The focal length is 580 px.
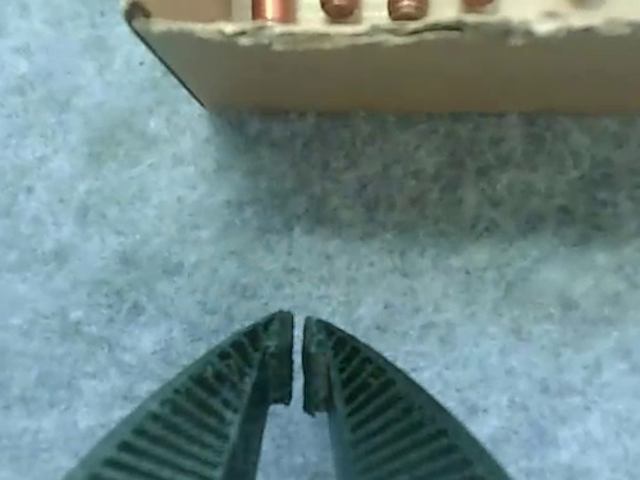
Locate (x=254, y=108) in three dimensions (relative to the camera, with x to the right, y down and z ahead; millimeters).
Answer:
(-16, -33, 142)

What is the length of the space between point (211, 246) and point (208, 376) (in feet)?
0.146

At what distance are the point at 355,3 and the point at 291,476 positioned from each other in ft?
0.373

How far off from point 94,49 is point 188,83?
0.042 m

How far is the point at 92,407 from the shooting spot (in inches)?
5.54

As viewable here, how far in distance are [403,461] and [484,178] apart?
7.7 cm

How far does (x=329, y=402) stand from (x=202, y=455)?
0.030 metres

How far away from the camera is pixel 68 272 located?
14.5cm

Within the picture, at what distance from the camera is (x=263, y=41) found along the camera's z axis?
0.098 metres

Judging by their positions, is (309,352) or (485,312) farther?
(485,312)

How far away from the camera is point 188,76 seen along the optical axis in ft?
0.398

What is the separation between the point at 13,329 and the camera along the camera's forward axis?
145mm

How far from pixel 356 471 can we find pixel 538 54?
0.252ft

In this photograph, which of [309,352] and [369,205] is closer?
[309,352]

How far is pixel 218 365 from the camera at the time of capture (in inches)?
4.27

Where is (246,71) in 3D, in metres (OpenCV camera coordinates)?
(-0.014, -0.033, 0.113)

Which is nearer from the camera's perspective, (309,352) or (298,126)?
(309,352)

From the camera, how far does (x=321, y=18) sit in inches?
5.78

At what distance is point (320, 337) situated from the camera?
11.9 centimetres

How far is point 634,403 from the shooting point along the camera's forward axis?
131 mm

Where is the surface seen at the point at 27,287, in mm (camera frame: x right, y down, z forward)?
(-72, 12, 146)
